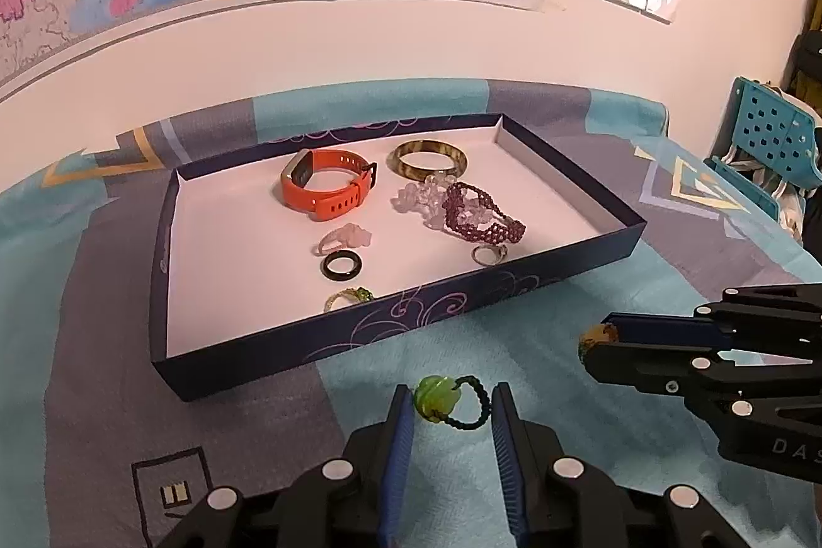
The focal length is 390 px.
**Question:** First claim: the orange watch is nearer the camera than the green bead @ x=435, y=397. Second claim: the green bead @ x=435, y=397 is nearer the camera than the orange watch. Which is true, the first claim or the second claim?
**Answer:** the second claim

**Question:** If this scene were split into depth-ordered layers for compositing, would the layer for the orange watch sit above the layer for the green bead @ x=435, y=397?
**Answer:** no

